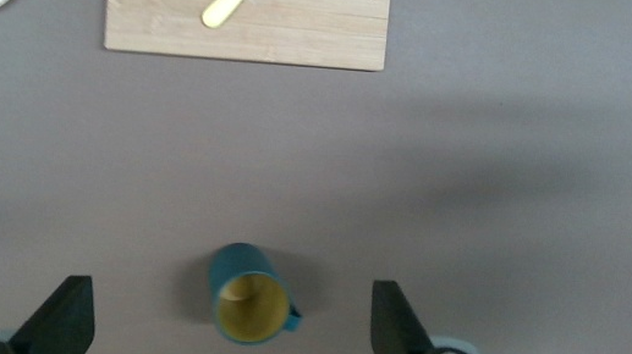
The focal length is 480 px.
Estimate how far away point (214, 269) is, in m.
0.550
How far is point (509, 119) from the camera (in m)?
0.643
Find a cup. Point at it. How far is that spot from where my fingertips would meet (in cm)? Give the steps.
Where the fingertips would meet: pixel (233, 304), depth ≈ 16.4 cm
Cup: pixel (252, 303), depth ≈ 56.9 cm
Ahead = object depth - fingertip depth = 56.9 - 16.4 = 40.5 cm
Right of the fingertips ≈ -0.2 cm
Down from the fingertips ≈ 15.1 cm
Distance = √(ahead² + right² + down²) = √(40.5² + (-0.2)² + 15.1²) = 43.2 cm
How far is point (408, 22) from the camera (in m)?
0.599
